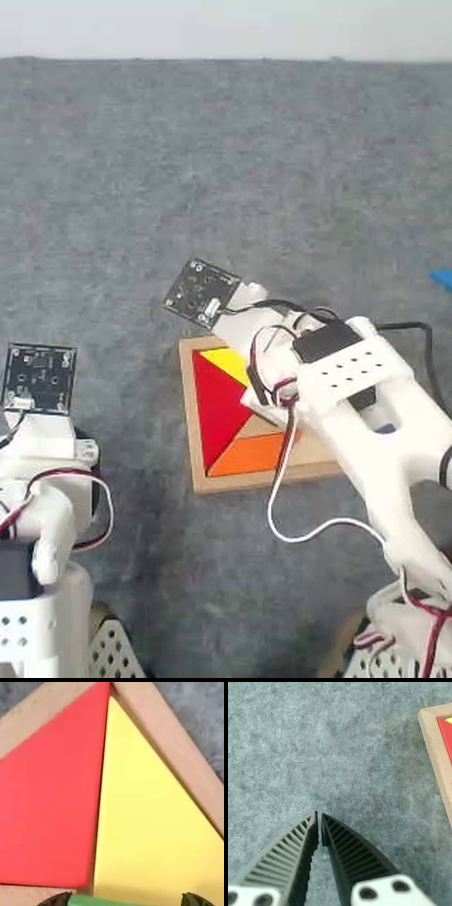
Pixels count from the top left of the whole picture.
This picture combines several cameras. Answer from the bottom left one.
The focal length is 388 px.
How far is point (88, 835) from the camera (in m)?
0.128
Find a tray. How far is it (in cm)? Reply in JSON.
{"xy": [202, 787], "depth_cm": 13.3}
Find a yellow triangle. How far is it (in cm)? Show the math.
Position in the image: (150, 835)
Edge pixels: (93, 879), (194, 801)
Apparent size = √((194 − 93)² + (879 − 801)²) = 128 px
Real size ≈ 4.4 cm
Depth = focal length × real size ÷ apparent size = 388 × 4.4 ÷ 128 = 13.3 cm
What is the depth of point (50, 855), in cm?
12.6
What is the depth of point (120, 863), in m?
0.132
